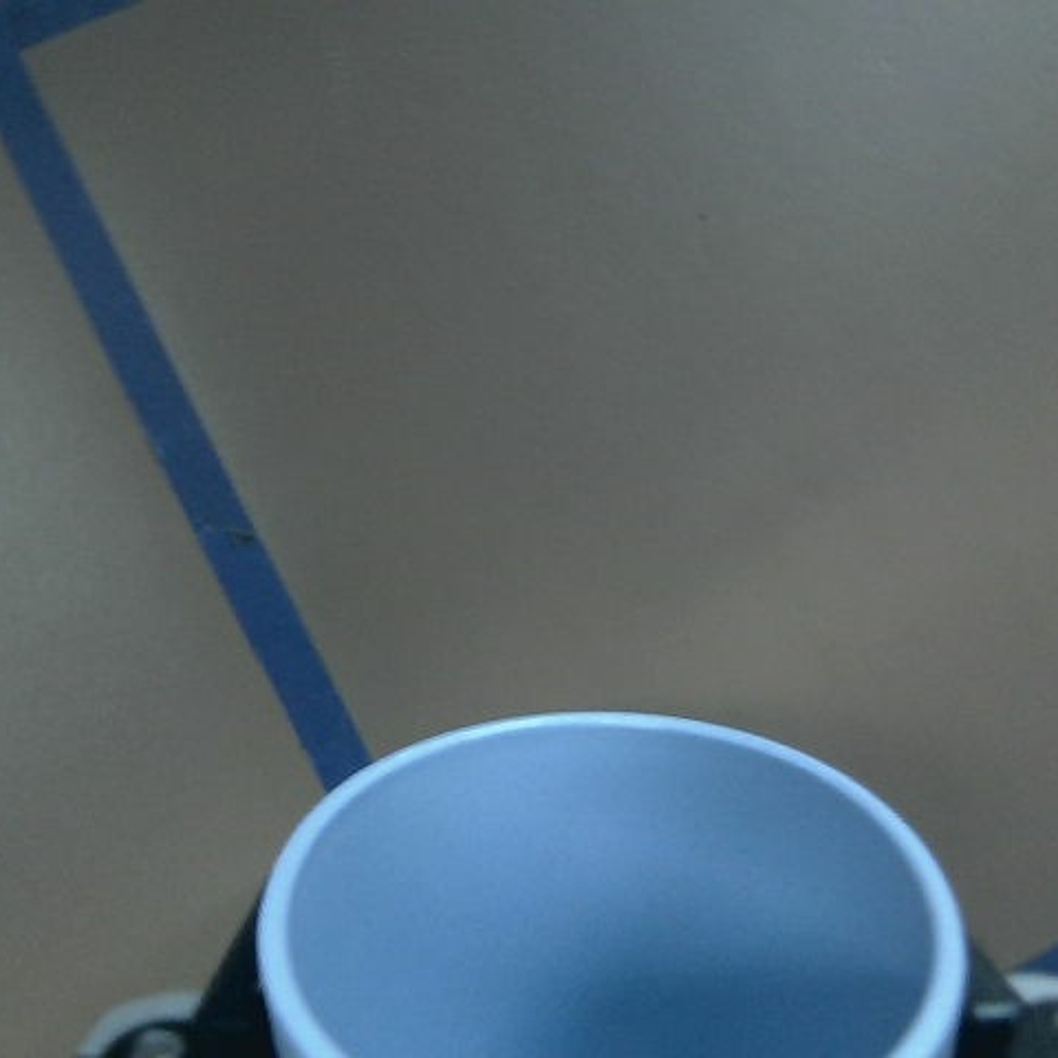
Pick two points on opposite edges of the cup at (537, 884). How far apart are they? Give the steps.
Actual size: about 8.9 cm
Edges: (270, 884), (946, 884)
Apparent size = 946 - 270 = 676 px
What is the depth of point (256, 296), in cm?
18.8
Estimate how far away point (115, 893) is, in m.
0.181
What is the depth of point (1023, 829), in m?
0.196
